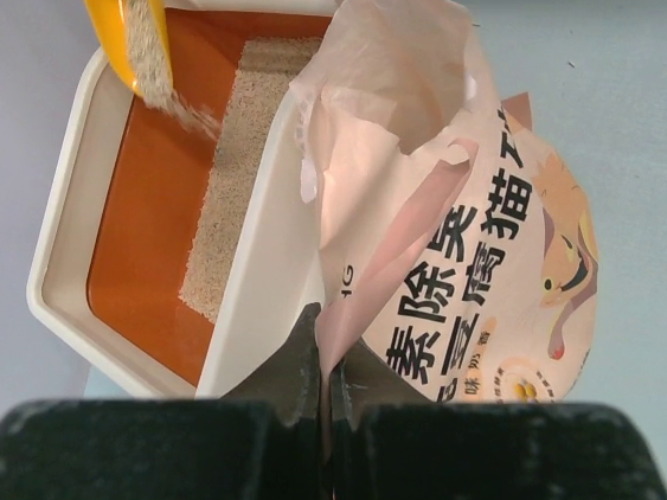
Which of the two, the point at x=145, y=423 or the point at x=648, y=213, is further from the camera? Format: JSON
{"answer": "point at x=648, y=213"}
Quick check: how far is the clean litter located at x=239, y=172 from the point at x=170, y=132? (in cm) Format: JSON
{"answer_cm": 8.2}
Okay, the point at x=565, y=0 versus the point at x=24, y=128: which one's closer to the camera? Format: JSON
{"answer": "point at x=565, y=0"}
